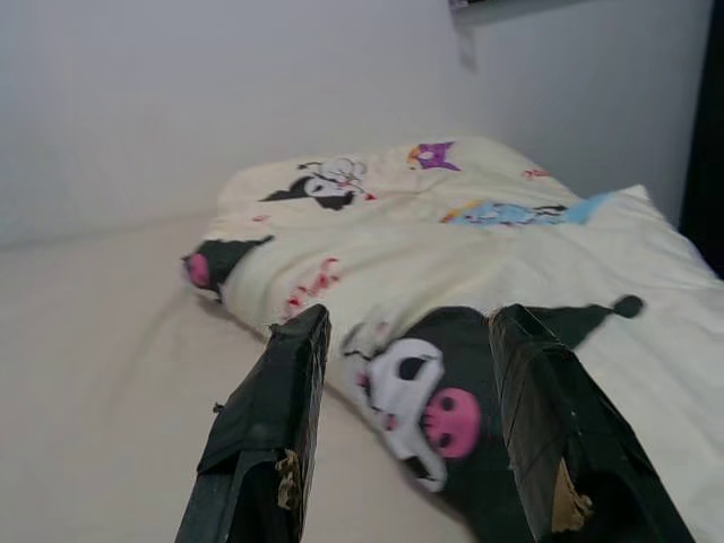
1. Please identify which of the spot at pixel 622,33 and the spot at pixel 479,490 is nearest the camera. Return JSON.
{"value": "spot at pixel 479,490"}
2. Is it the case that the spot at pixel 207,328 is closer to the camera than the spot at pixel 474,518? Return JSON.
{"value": false}
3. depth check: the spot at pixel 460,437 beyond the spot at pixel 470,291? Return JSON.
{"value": false}
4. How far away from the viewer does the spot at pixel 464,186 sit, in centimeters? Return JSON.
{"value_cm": 80.1}
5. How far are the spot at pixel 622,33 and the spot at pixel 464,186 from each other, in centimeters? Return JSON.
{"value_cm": 50.1}
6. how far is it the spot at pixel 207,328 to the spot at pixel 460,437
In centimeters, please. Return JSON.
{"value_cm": 39.9}
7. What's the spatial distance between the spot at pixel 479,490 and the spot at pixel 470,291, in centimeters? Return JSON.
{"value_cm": 14.4}
